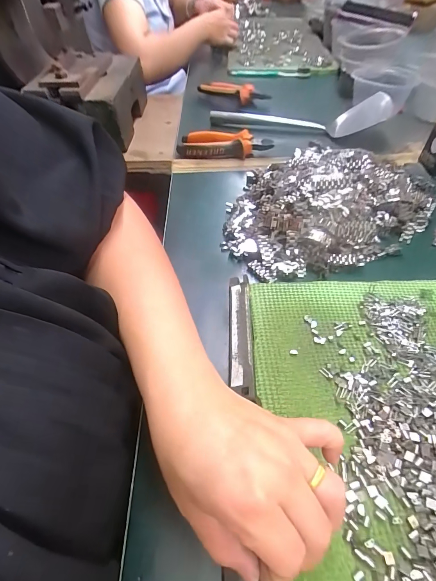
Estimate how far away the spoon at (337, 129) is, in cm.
54.8
